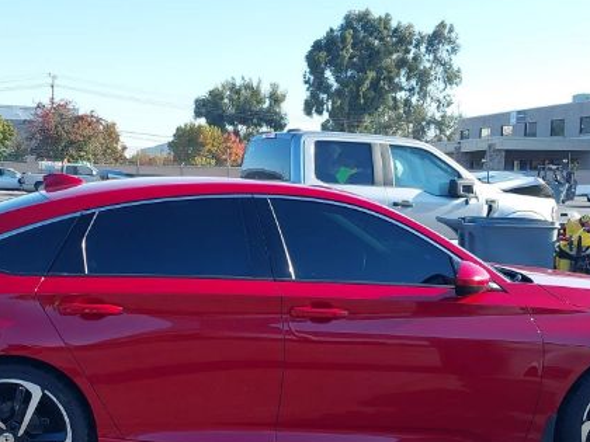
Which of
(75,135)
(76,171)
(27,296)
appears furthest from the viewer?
(75,135)

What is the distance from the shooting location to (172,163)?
6538 centimetres

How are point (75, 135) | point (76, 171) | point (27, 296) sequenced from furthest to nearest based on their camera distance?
point (75, 135), point (76, 171), point (27, 296)

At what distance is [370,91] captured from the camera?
6545 centimetres

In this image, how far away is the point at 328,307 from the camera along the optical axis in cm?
446

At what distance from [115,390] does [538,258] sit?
5.04 meters

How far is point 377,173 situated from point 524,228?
2.58 metres

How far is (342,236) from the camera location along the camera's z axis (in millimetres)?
4687

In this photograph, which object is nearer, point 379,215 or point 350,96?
point 379,215

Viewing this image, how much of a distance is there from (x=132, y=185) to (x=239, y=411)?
1.28 metres

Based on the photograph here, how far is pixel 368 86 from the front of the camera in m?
65.1

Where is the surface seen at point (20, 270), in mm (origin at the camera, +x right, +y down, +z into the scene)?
(-1317, 233, 4252)

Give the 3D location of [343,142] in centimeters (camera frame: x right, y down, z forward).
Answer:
(54, -88, 1047)

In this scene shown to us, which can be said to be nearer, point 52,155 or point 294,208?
point 294,208

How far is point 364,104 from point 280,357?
204 ft

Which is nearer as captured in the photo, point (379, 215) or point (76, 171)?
point (379, 215)

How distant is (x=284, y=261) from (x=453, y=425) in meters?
1.21

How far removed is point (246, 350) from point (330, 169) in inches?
243

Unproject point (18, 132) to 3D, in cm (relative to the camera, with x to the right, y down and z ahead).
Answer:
(-2380, -768, 7718)

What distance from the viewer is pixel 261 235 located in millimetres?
4586

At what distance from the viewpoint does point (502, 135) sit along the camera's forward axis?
3143 inches

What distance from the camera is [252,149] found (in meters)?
11.4

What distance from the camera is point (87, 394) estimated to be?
13.8ft
